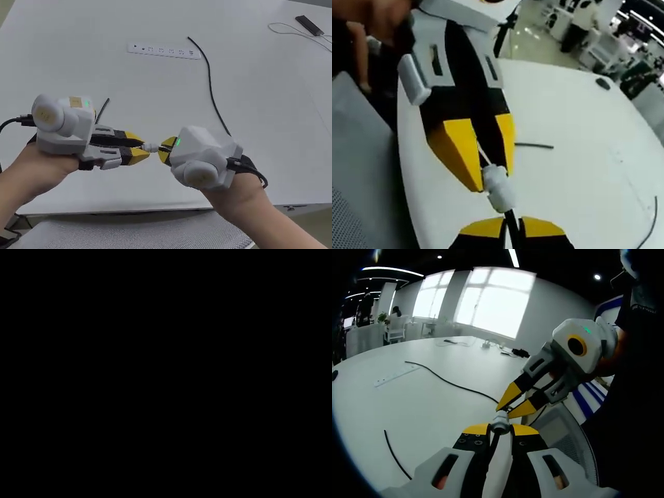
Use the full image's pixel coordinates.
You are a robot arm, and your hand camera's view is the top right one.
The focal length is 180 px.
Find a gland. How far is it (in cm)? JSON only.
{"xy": [496, 185], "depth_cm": 11.0}
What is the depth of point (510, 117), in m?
0.144
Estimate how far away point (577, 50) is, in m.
3.279
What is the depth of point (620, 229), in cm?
33.6
